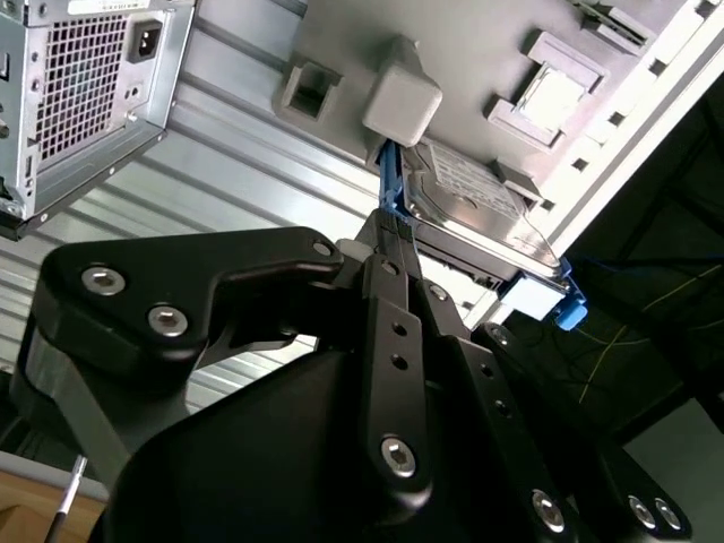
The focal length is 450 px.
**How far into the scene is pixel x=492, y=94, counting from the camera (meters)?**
0.319 m

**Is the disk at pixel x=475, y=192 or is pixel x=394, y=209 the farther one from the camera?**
the disk at pixel x=475, y=192

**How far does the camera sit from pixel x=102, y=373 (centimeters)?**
6.9 cm

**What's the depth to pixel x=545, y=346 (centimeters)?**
150.3 cm

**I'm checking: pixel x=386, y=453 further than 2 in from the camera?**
yes

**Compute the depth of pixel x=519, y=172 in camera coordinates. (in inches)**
13.7 in

